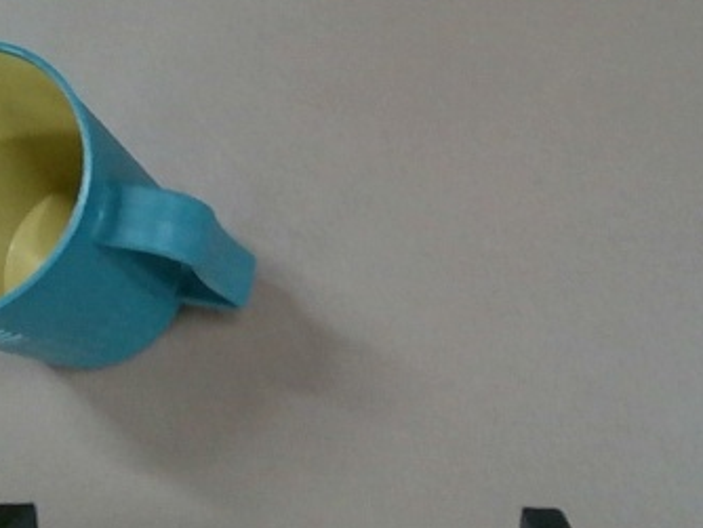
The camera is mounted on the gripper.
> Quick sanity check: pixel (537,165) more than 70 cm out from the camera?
No.
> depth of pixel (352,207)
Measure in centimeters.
It's about 29.9 cm away.
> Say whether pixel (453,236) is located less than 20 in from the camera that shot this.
Yes.
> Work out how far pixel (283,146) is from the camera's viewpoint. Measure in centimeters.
It's about 30.9 cm away.
